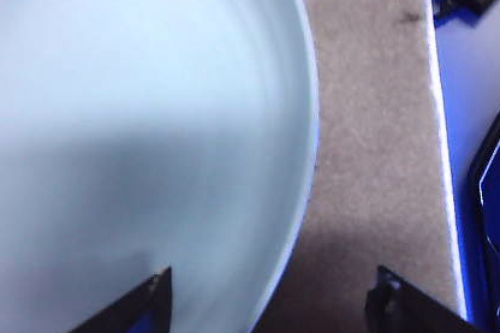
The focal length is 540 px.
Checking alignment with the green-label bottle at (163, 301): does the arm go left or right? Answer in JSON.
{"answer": null}
